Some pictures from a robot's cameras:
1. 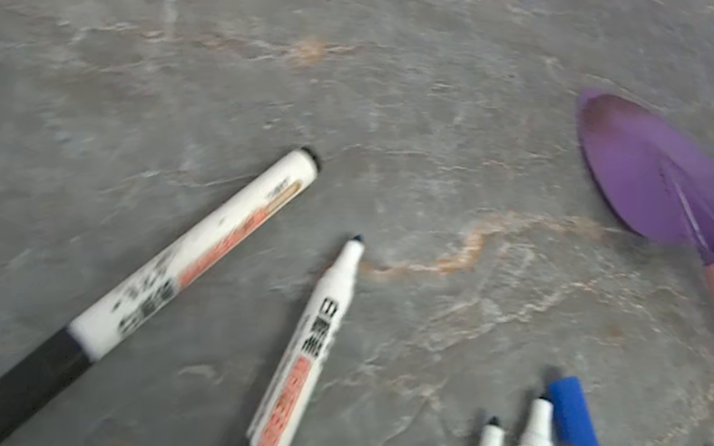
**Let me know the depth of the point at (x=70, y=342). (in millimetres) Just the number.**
190

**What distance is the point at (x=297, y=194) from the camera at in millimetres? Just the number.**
244

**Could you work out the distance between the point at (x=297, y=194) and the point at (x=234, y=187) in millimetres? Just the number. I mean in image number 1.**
24

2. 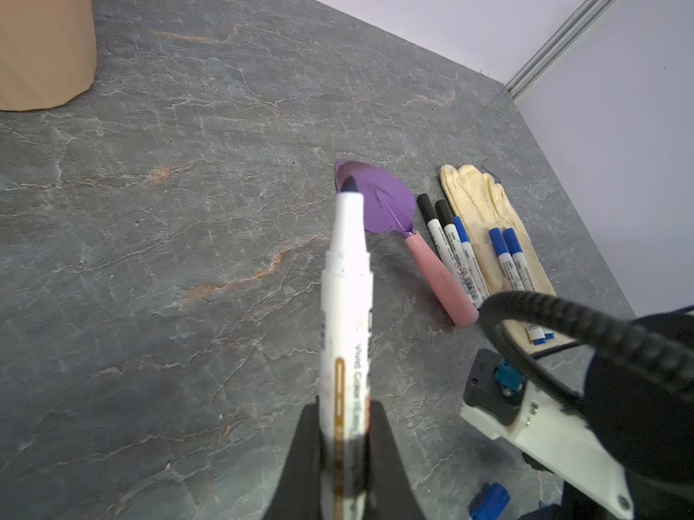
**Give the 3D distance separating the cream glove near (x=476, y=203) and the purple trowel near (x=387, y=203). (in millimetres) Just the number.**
173

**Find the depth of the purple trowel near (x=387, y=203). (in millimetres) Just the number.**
298

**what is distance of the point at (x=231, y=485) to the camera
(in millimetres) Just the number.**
173

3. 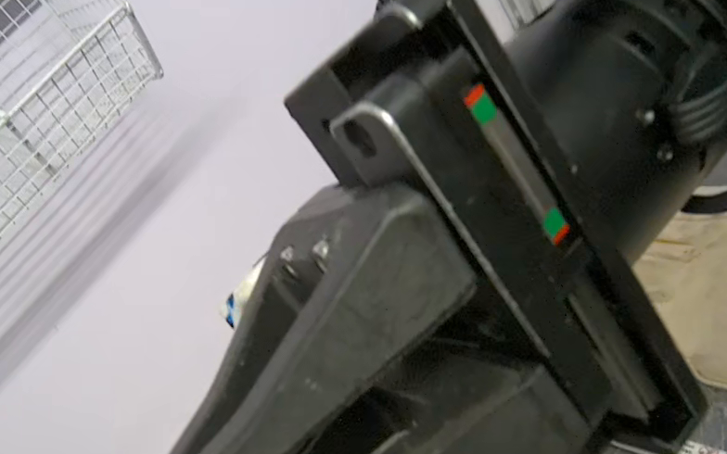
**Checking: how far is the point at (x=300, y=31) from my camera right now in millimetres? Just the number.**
685

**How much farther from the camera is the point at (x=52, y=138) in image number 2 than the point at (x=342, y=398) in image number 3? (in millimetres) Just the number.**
101

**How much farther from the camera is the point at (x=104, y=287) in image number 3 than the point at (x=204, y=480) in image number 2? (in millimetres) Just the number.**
424

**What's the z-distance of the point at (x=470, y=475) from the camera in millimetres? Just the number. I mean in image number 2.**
247

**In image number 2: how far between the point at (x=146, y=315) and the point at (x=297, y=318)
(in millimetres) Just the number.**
104

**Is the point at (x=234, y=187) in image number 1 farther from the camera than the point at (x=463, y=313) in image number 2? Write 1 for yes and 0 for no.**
0

